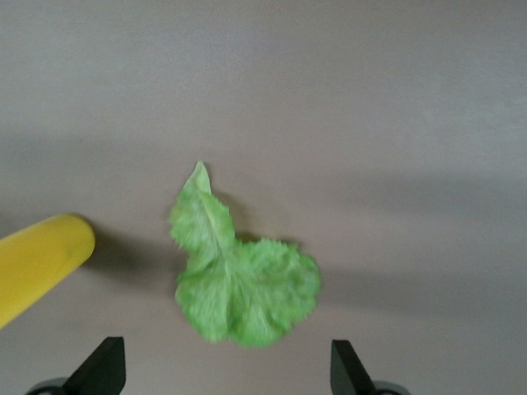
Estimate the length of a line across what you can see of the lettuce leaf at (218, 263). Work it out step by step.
Real size ≈ 14.6 cm
Edges: (169, 220), (292, 327)
Size in pixels = √((292 - 169)² + (327 - 220)²) = 163 px
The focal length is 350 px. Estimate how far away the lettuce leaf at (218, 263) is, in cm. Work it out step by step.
Distance = focal length × real size / size in pixels = 350 × 14.6 / 163 = 31.3 cm
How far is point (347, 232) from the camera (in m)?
0.301
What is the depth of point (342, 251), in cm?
30.6
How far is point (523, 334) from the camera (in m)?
0.315
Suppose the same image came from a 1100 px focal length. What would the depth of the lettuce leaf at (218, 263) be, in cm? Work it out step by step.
Distance = focal length × real size / size in pixels = 1100 × 14.6 / 163 = 98.5 cm
